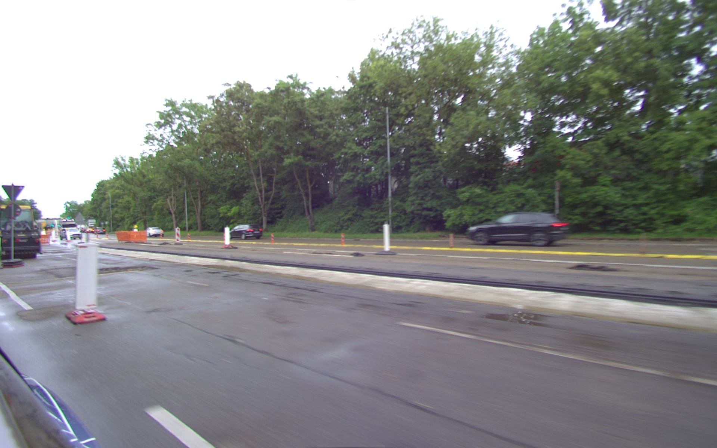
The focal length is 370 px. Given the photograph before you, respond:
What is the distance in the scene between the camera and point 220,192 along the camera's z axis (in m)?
47.8

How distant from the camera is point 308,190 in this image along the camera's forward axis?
39.5 meters

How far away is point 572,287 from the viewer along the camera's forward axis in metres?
7.52

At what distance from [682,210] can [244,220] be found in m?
39.6

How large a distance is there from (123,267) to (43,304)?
8.98 m

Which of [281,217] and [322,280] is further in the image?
[281,217]

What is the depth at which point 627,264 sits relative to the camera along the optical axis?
1097cm

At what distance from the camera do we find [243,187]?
5278cm

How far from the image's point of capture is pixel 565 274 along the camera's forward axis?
920 centimetres

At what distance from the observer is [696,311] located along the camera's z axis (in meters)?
5.86

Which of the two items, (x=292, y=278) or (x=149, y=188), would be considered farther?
(x=149, y=188)

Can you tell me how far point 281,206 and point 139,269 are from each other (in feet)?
94.5

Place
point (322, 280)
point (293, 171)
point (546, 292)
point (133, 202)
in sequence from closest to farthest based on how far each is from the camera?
point (546, 292)
point (322, 280)
point (293, 171)
point (133, 202)

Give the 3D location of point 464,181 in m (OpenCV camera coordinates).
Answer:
(9.59, -3.44, 32.10)

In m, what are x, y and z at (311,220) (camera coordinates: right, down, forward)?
(-3.93, -0.16, 35.14)

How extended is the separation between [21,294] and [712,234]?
26345 millimetres

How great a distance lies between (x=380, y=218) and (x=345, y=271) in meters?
19.1

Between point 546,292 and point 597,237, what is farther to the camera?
point 597,237

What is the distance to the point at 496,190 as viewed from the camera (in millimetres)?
26193

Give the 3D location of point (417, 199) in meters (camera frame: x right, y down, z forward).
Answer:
(4.62, -1.59, 26.71)

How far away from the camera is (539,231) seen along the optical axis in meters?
18.2

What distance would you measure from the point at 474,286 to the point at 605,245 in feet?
45.3

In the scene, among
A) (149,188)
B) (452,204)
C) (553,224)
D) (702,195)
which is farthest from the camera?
(149,188)
